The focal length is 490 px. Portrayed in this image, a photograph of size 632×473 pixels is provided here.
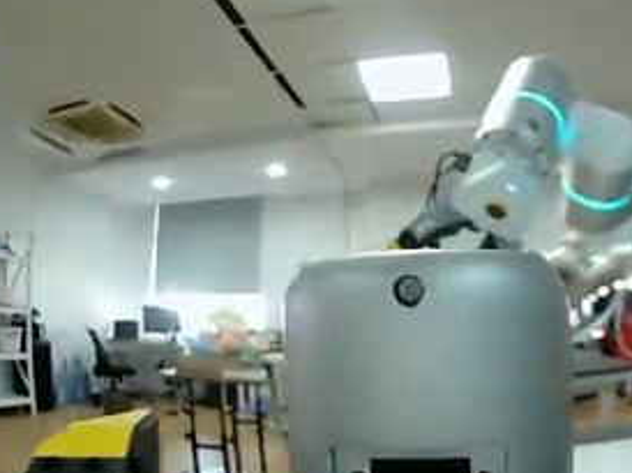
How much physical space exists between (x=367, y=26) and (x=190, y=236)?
3.804 metres

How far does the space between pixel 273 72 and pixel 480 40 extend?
1.428 meters

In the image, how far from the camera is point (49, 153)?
15.030 feet

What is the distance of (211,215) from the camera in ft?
19.098

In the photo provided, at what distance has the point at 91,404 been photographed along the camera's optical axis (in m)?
4.832

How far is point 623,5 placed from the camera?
223.0 cm

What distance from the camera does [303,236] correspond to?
18.040 feet

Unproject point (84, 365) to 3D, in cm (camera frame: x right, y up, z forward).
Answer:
(-272.0, -146.2, 504.4)

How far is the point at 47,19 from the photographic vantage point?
2480mm

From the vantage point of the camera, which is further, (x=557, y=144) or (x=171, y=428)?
(x=171, y=428)

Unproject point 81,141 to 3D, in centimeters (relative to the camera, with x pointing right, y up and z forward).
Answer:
(-235.1, 86.9, 437.7)

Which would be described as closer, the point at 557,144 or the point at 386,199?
the point at 557,144

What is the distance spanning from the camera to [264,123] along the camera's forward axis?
4158 millimetres

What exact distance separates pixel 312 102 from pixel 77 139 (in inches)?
94.04

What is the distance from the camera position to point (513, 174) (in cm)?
48.9

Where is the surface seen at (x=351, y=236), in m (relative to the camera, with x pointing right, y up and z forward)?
(0.391, -0.001, 5.366)

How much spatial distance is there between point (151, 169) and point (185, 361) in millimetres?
3233

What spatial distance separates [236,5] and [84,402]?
4.463 m

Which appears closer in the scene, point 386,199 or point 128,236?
point 386,199

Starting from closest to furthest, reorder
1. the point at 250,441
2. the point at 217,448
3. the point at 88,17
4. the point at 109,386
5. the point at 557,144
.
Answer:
the point at 557,144 → the point at 217,448 → the point at 88,17 → the point at 250,441 → the point at 109,386

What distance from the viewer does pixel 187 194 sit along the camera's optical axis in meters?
5.713

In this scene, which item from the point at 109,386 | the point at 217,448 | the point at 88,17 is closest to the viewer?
the point at 217,448

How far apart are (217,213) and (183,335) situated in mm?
1503
